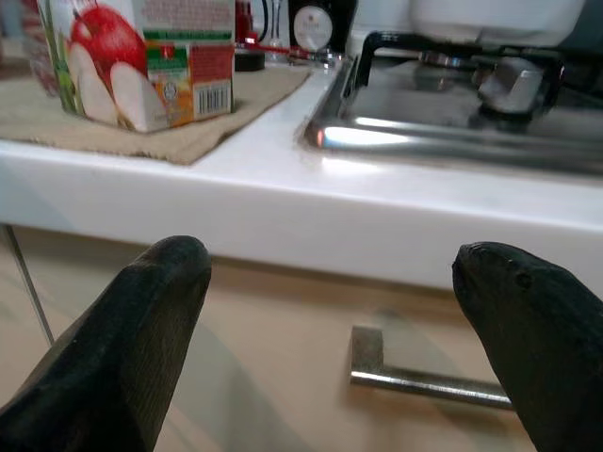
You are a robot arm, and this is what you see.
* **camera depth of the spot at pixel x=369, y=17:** 608 millimetres
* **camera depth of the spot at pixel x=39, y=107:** 208 millimetres
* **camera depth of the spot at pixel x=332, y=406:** 218 millimetres
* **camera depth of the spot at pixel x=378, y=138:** 183 millimetres
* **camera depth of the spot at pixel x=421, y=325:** 178 millimetres
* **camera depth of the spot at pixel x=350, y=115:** 199 millimetres
